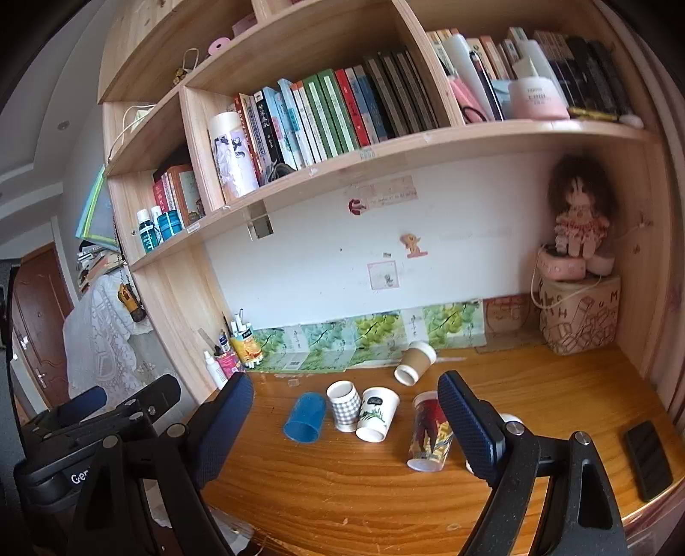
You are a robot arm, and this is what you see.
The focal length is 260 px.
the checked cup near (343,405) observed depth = 17.7 inches
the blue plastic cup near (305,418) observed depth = 17.8 inches
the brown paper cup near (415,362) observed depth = 21.1 inches
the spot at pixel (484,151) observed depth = 14.5 inches
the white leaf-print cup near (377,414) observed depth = 16.5 inches
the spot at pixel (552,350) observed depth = 18.0 inches
